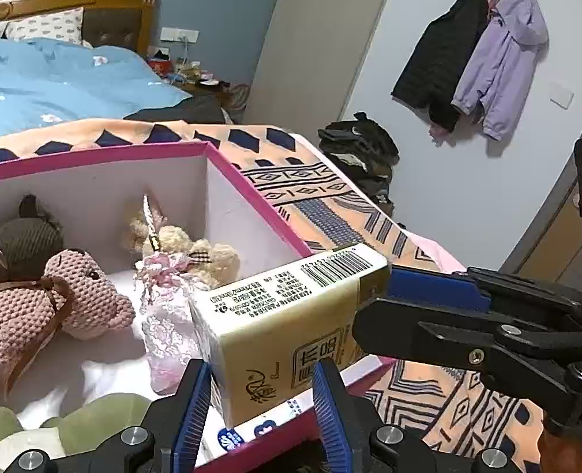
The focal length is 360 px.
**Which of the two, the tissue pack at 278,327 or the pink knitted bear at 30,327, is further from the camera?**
When the tissue pack at 278,327 and the pink knitted bear at 30,327 are compared by camera distance, the farther is the pink knitted bear.

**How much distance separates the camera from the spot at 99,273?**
Looking through the camera, the spot at 99,273 is about 0.221 m away.

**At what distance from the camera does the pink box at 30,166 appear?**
The camera is separated from the pink box at 30,166 by 0.211 m.

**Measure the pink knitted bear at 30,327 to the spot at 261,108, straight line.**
The segment joining the pink knitted bear at 30,327 and the spot at 261,108 has a length of 2.421 m.

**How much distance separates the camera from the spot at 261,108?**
From the viewpoint of this photo, the spot at 261,108 is 2.383 m away.

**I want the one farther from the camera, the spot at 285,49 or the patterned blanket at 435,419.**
From the camera's viewpoint, the farther of the spot at 285,49 and the patterned blanket at 435,419 is the spot at 285,49.

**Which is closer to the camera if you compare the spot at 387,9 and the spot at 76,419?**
Of the spot at 387,9 and the spot at 76,419, nearest the camera position is the spot at 76,419.

